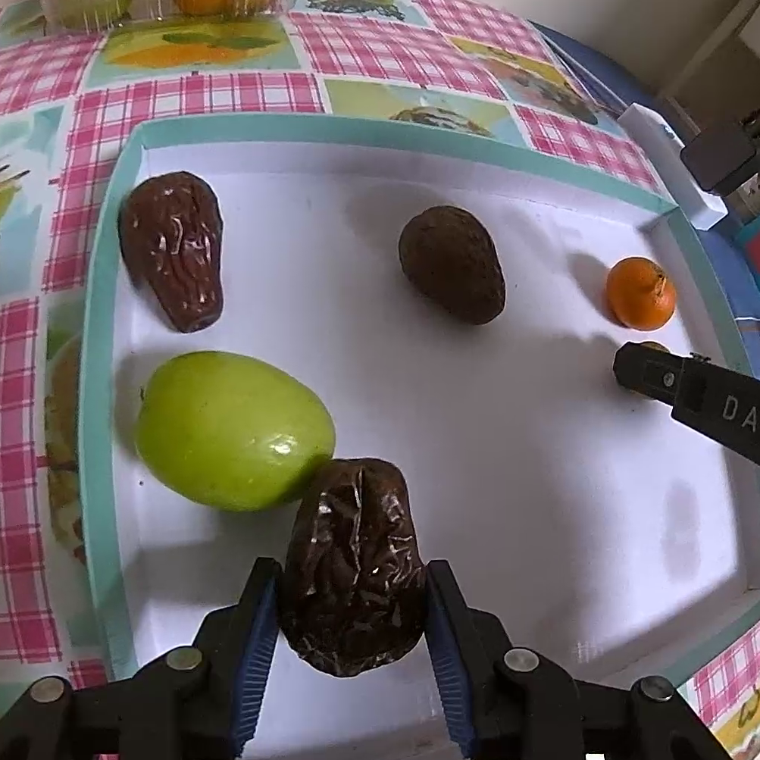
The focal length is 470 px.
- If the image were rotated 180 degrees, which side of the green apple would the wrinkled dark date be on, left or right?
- left
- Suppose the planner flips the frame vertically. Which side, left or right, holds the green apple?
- left
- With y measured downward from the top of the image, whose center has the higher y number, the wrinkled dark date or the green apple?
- the wrinkled dark date
